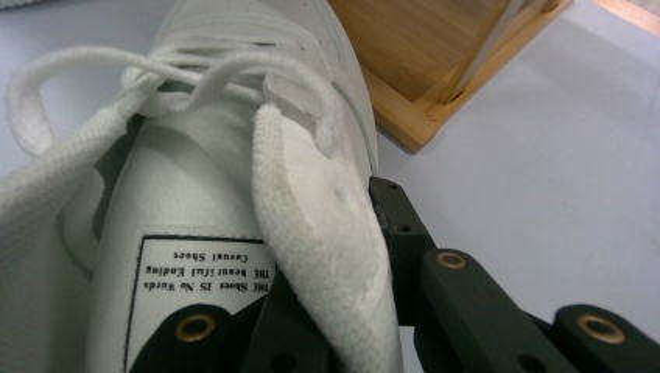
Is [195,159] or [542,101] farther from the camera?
[542,101]

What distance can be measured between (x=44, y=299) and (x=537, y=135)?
23.8 centimetres

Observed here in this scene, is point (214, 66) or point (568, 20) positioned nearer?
point (214, 66)

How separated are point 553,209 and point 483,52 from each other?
9.3cm

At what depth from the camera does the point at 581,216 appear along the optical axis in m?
0.183

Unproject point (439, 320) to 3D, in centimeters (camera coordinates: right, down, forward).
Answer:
(2.2, 2.6, 6.6)

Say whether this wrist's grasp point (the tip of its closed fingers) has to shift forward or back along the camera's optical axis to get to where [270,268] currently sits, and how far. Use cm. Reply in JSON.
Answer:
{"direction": "back", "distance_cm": 3.1}

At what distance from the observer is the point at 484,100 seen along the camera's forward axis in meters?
0.215

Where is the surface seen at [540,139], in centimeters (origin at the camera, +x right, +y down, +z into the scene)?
(12.9, -2.9, 20.5)

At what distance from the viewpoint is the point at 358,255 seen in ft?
0.229

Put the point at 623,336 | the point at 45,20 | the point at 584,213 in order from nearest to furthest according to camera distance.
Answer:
the point at 623,336, the point at 584,213, the point at 45,20

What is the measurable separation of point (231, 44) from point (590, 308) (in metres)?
0.104

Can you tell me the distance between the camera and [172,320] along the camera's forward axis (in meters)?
0.060

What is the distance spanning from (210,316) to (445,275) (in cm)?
4.6

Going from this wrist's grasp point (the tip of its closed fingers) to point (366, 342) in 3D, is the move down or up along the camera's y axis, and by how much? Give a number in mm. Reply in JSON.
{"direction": "down", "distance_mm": 21}

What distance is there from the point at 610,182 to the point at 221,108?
221 millimetres

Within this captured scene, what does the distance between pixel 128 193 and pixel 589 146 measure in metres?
0.245

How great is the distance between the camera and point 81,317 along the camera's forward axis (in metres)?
0.081

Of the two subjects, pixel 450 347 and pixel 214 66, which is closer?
pixel 450 347

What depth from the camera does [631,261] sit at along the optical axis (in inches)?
6.86

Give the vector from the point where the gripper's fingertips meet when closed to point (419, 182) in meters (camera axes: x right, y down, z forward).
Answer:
(0.040, -0.008, 0.071)

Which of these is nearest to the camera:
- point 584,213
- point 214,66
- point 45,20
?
point 214,66

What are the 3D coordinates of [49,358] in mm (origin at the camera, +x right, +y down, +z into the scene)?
(-61, 38, 74)

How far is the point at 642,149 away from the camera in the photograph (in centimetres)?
21.0

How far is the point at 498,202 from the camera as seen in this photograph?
182mm

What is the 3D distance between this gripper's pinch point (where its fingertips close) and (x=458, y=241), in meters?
0.083

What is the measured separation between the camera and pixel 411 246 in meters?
0.079
